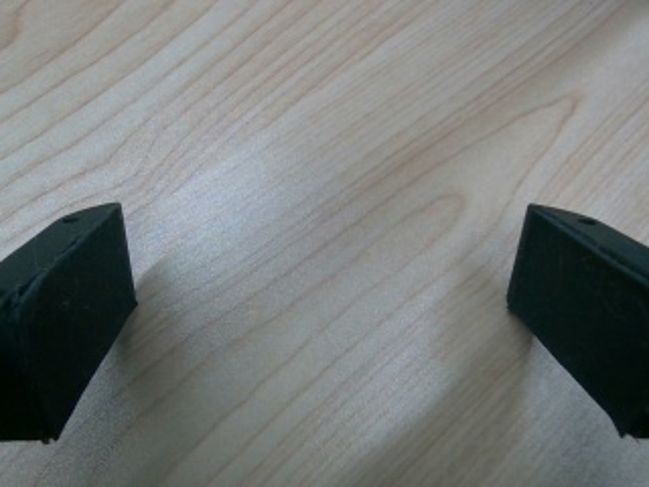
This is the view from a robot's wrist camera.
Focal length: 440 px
What is the depth value of the spot at pixel (585, 410) in centimeters? No need to be exact.
Answer:
9 cm
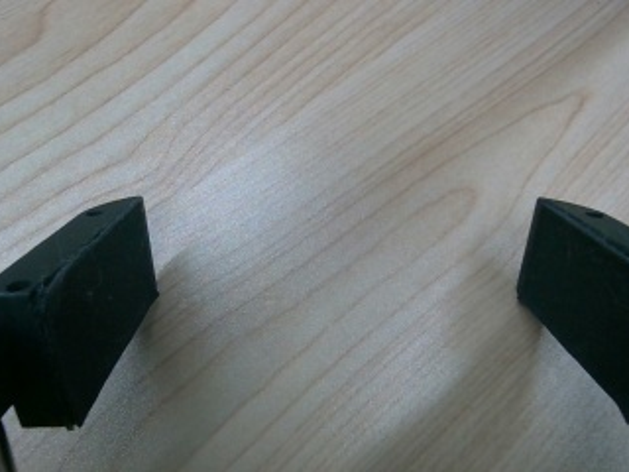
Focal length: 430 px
What is the depth value of the spot at pixel (569, 46) in centimeters? No need to be exact.
Answer:
13 cm
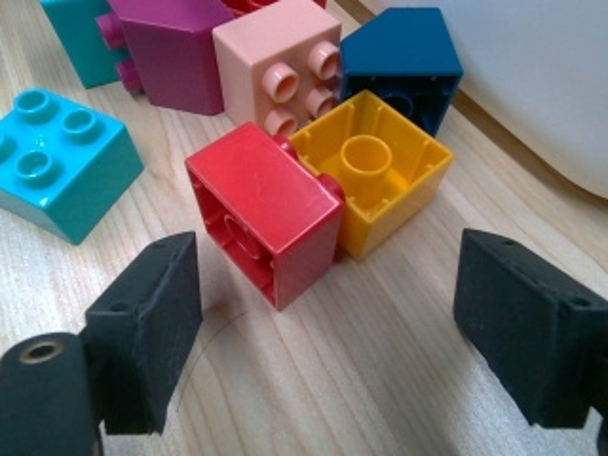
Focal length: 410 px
What is the depth value of the spot at pixel (538, 316) in centimeters? No need to be exact.
Answer:
7 cm
